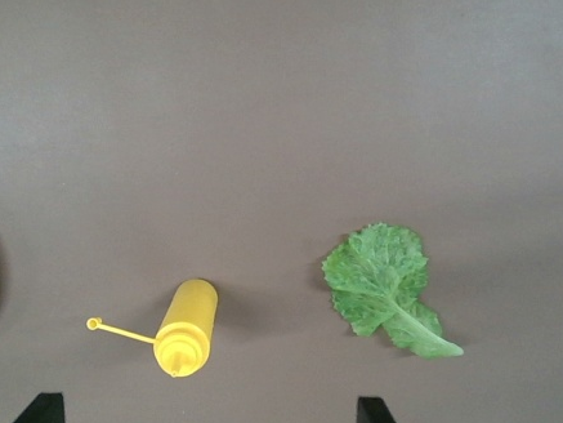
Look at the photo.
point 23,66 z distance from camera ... 0.500 metres.
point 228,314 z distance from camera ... 0.551 metres.
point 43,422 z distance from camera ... 0.128 metres.
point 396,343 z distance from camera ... 0.545 metres.
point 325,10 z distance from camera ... 0.512 metres.
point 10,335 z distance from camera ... 0.540 metres.
